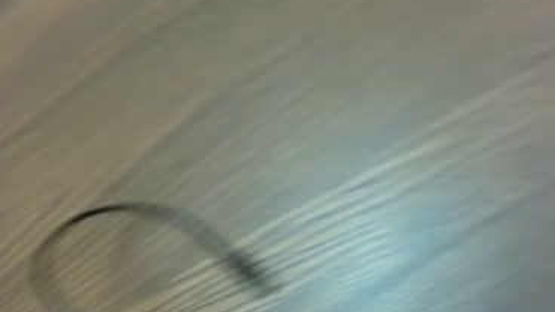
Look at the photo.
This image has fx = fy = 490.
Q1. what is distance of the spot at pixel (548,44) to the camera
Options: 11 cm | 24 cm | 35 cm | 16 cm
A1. 35 cm

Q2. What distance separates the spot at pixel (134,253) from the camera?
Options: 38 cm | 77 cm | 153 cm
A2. 38 cm

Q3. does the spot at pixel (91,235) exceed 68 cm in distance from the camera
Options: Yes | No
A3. No

